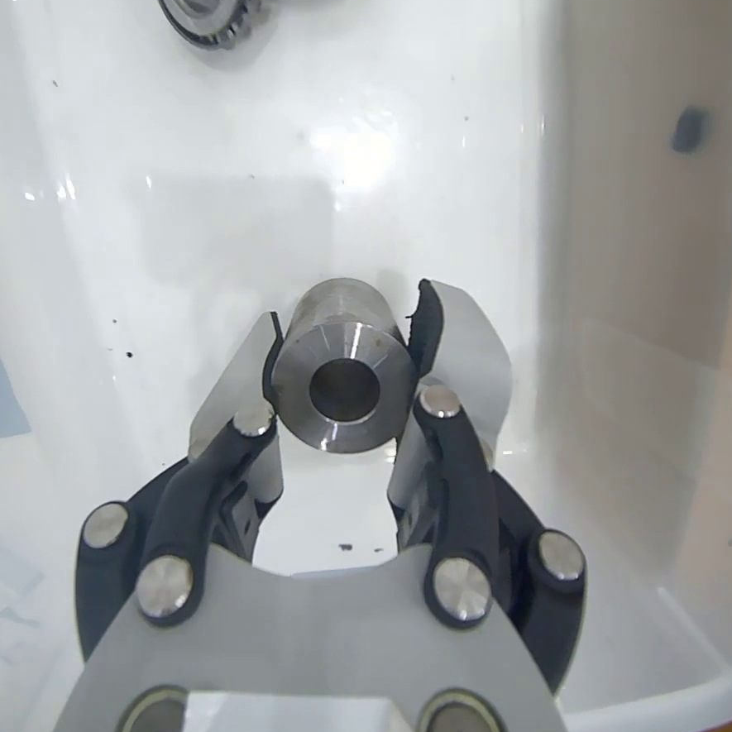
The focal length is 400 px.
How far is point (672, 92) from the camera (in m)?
0.08
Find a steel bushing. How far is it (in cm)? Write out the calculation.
Pixel: (340, 383)
Edges: (274, 365), (413, 365)
Apparent size = 413 - 274 = 139 px
True size: about 3.5 cm
Depth = focal length * true size / apparent size = 400 * 3.5 / 139 = 10.1 cm
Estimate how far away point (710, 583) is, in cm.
8.8
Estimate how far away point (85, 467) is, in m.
0.17
